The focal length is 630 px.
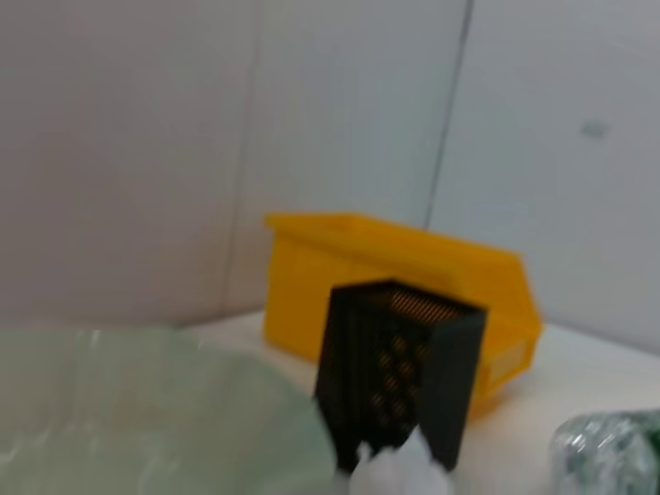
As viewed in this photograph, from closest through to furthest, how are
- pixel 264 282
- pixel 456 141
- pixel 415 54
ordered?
pixel 264 282
pixel 415 54
pixel 456 141

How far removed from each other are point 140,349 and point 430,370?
0.584 feet

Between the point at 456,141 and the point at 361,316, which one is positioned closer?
the point at 361,316

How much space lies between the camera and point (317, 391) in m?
0.376

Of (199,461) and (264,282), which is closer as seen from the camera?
(199,461)

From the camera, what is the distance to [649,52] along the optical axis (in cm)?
75.2

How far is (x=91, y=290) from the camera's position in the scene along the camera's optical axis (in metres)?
0.499

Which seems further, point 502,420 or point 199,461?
point 502,420

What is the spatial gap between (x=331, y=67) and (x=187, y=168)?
216 mm

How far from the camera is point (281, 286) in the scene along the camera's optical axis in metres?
0.543

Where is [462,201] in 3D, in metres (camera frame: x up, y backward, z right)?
(0.068, -0.886, 0.196)

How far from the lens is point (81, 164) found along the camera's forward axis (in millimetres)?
465

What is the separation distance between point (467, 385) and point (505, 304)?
20.0 cm

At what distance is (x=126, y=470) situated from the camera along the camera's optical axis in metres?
0.338

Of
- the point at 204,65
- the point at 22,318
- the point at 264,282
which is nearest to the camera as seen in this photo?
the point at 22,318

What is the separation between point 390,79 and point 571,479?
1.699 ft

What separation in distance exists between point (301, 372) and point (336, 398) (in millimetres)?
147

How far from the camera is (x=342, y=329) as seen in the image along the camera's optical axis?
361mm

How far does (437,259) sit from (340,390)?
246 millimetres

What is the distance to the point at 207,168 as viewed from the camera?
1.854ft

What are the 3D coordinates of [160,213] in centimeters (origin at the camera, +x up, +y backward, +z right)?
(3.1, -53.4, -13.8)

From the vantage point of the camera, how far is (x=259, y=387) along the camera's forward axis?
36.5 centimetres

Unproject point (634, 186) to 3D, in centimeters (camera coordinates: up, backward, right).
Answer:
(7.8, -77.3, 37.9)
